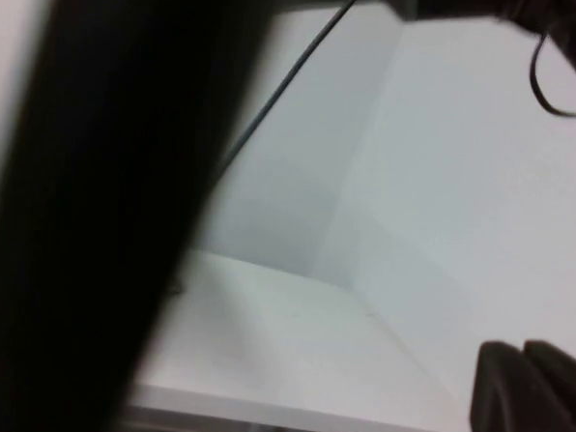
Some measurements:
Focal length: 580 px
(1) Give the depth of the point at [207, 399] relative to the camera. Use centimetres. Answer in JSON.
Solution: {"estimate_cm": 86.1}
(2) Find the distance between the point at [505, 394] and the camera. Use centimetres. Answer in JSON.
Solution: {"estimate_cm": 9.2}
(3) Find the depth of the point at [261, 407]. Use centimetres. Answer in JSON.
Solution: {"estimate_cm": 88.4}
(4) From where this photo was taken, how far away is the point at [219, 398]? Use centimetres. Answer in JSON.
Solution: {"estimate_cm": 86.4}
